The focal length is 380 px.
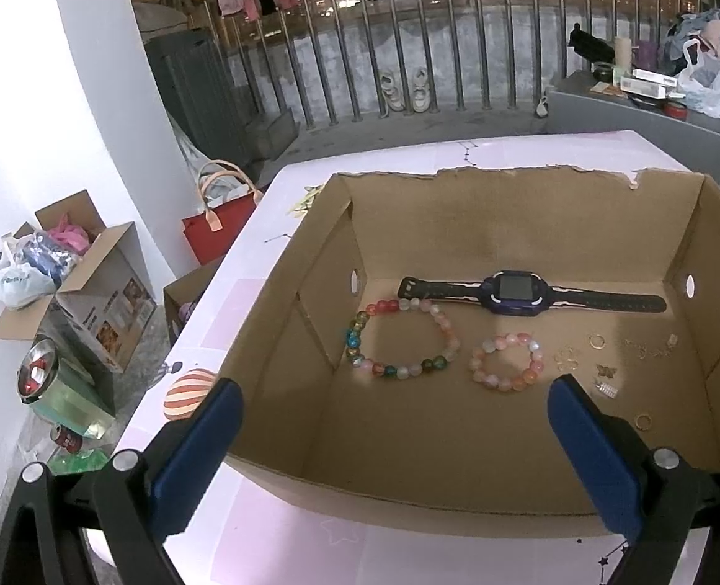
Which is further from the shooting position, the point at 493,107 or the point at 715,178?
the point at 493,107

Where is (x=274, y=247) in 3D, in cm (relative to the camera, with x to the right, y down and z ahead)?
(-9.8, -5.1, 42.6)

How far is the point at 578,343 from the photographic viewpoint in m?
0.246

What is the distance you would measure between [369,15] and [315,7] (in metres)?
0.291

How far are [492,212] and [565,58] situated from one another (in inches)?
77.07

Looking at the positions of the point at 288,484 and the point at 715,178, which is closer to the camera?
the point at 288,484

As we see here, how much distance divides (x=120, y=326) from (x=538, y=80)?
216.9 centimetres

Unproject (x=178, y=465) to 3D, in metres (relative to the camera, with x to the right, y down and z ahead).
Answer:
(-0.042, 0.039, 0.073)

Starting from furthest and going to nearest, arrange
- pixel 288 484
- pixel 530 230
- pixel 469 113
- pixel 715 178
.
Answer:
1. pixel 469 113
2. pixel 715 178
3. pixel 530 230
4. pixel 288 484

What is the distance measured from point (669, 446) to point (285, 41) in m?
2.222

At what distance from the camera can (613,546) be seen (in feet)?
0.476

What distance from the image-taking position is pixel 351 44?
169.5 centimetres

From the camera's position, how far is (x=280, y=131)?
73.31 inches

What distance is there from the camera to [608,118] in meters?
0.762

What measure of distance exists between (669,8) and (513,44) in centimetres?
99.0

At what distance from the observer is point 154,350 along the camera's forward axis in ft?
3.332

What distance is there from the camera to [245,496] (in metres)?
0.224

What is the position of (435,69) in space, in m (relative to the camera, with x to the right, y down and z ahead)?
(0.371, -1.168, 1.723)

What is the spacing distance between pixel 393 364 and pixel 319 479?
10.0 centimetres

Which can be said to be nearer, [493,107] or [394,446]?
[394,446]

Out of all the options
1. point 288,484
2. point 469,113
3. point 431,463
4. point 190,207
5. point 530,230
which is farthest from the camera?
point 469,113

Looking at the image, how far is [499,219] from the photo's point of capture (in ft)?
0.875

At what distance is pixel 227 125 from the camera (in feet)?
4.584
